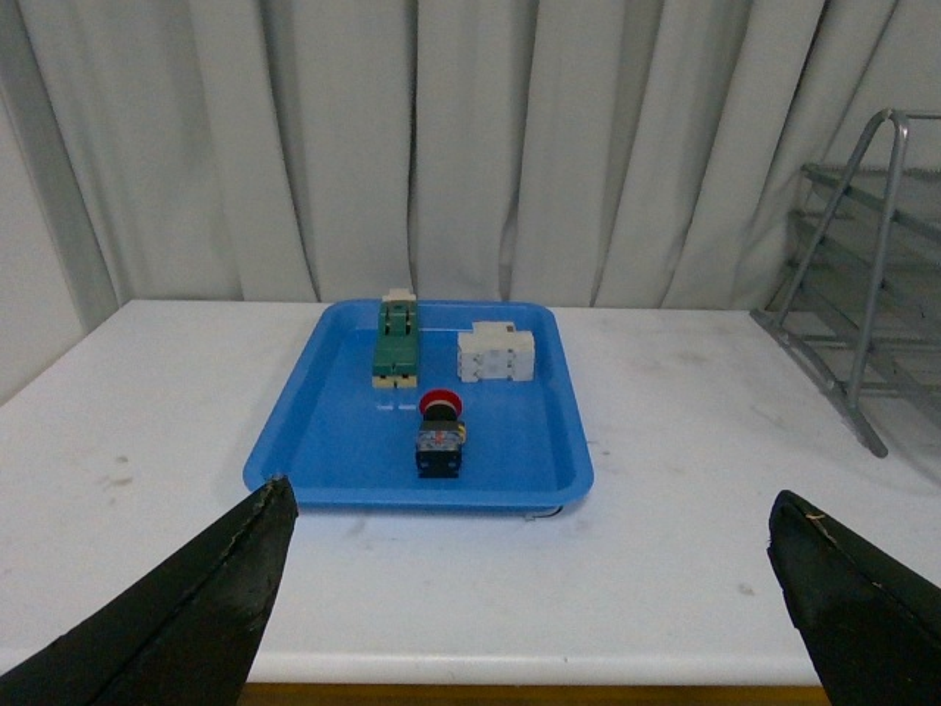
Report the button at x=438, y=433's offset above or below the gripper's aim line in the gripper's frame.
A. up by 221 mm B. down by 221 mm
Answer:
B
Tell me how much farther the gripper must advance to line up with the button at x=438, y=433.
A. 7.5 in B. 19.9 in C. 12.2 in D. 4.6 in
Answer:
C
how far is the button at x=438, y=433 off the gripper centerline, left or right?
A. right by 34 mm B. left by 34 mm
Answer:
B
